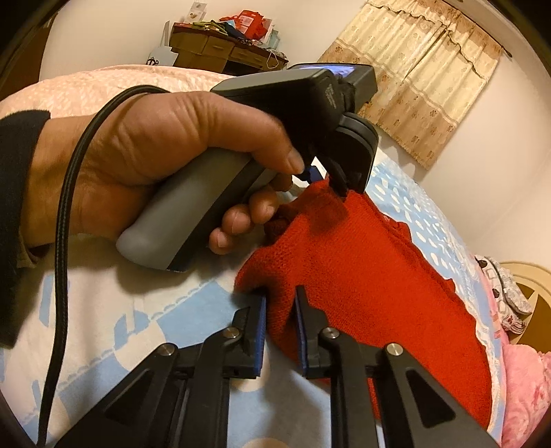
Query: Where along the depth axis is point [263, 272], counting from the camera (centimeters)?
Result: 10.4
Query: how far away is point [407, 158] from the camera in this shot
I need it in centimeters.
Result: 161.5
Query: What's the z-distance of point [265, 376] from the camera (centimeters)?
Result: 9.2
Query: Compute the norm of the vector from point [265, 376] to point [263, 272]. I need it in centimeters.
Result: 5.5
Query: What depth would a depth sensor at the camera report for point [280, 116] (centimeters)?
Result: 9.1
